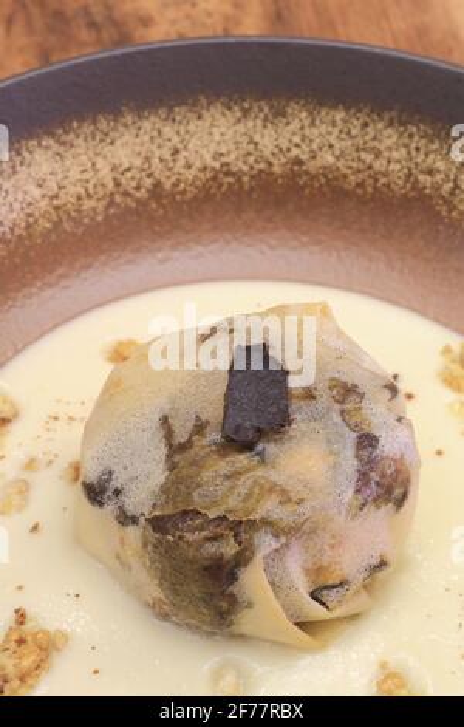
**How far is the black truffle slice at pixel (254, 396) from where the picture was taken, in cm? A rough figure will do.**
Its depth is about 34 cm.

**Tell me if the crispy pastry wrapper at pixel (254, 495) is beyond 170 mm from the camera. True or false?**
true

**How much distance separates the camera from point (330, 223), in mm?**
438 mm from the camera.

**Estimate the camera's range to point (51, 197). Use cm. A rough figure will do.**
Close to 43 cm.

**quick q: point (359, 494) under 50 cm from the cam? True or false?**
true

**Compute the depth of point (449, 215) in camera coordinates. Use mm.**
It's about 430 mm away.

